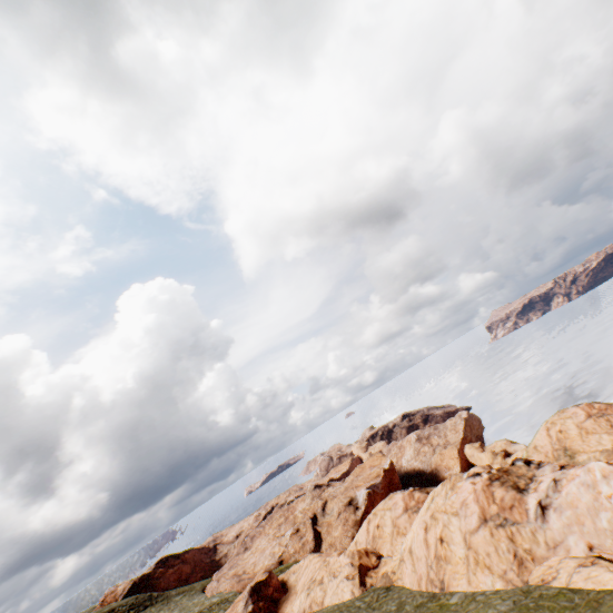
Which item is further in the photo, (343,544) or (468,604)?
(343,544)

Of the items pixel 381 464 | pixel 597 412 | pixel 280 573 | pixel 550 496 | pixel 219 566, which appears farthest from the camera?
pixel 219 566

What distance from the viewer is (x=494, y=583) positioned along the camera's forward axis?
22098 millimetres

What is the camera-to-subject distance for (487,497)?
25.3 metres

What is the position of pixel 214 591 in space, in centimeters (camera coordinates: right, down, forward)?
(-1377, 4273, 5463)

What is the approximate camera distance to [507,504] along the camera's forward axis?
79.8 feet

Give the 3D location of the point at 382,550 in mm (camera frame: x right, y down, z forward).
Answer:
(7784, 24903, 36991)

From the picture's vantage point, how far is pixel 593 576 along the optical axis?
59.6ft

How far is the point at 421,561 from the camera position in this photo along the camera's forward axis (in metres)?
27.1

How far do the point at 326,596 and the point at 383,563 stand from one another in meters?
5.87

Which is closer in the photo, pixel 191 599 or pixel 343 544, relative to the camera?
pixel 343 544

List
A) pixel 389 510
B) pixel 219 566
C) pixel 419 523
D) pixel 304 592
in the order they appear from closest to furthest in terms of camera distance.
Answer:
pixel 419 523, pixel 304 592, pixel 389 510, pixel 219 566

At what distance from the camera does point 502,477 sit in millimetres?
26185

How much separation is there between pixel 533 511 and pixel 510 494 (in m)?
1.60

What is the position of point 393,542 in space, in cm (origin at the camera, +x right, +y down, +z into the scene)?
(891, 2407, 3690)

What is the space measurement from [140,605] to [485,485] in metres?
61.9

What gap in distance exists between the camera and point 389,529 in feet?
126

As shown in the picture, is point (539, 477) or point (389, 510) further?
point (389, 510)

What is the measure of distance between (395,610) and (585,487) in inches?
571

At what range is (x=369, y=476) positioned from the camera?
2686 inches

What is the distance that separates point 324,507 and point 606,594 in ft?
173

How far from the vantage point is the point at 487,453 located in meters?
63.5

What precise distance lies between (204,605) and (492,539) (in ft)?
137
